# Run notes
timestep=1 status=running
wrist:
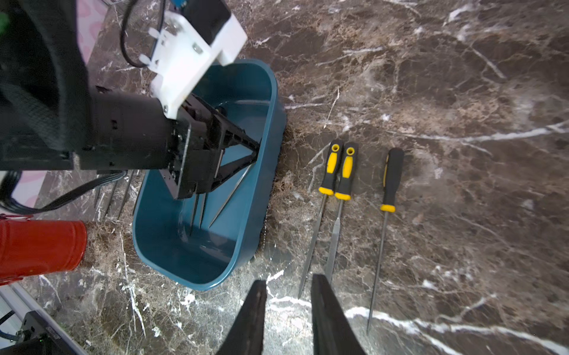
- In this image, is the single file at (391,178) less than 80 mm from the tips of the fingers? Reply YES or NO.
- NO
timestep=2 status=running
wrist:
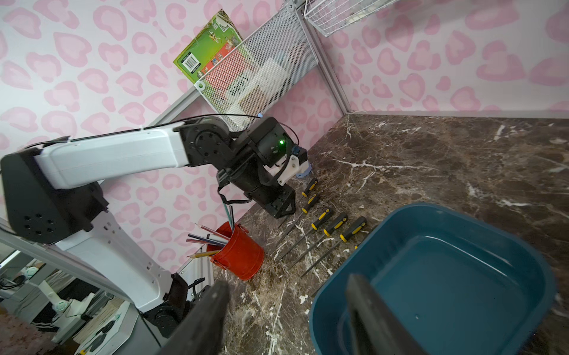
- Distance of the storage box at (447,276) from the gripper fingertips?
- Roughly 292 mm
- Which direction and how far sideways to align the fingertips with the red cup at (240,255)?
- 107 mm to the left
